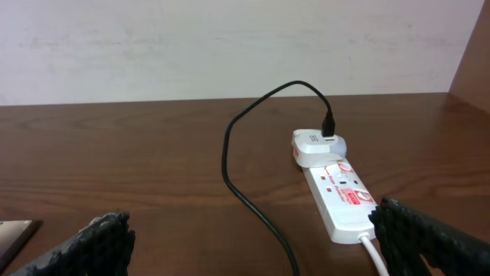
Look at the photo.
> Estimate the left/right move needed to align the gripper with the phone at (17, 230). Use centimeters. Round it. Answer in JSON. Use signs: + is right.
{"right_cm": -25}
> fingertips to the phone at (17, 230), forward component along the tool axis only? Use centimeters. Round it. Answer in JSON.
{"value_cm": 13}
